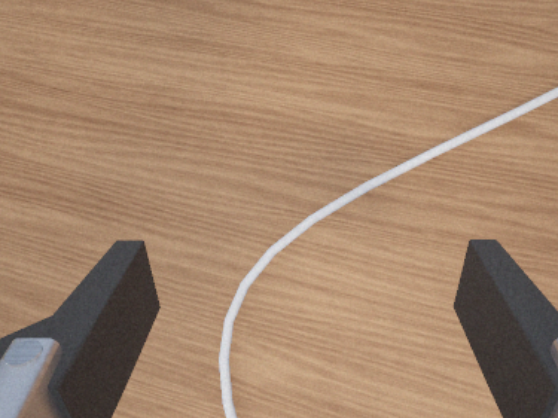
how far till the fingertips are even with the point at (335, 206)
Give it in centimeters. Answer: 9.1 cm.
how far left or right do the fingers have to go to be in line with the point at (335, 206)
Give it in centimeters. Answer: Right: 1.3 cm.
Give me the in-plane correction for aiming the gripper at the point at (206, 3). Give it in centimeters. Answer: Left: 5.6 cm; up: 4.3 cm.
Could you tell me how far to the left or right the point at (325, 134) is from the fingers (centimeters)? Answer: Right: 0.9 cm.
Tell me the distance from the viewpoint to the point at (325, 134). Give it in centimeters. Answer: 20.3 cm.
